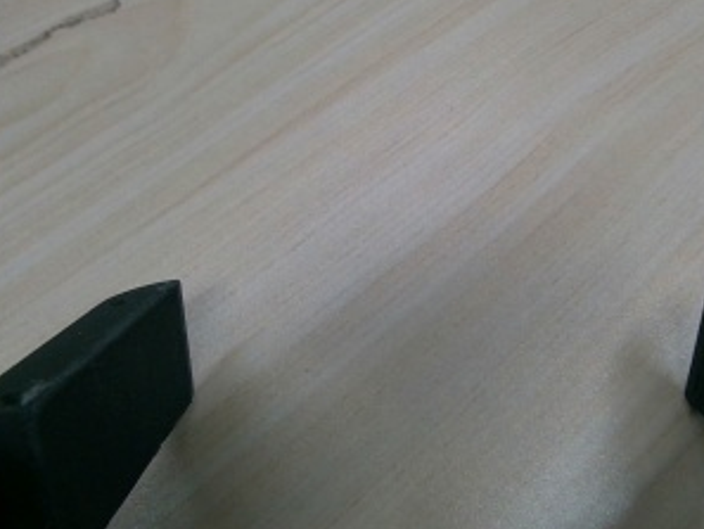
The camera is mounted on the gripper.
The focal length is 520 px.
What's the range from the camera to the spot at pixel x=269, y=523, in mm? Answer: The camera is 92 millimetres from the spot at pixel x=269, y=523.
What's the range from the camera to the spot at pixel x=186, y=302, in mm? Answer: The camera is 113 millimetres from the spot at pixel x=186, y=302.
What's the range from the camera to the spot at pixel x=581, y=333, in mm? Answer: The camera is 101 millimetres from the spot at pixel x=581, y=333.
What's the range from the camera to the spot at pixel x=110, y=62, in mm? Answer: The camera is 148 millimetres from the spot at pixel x=110, y=62.
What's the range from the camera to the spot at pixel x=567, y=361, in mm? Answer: The camera is 99 millimetres from the spot at pixel x=567, y=361.
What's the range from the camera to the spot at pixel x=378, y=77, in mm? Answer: The camera is 138 millimetres from the spot at pixel x=378, y=77.
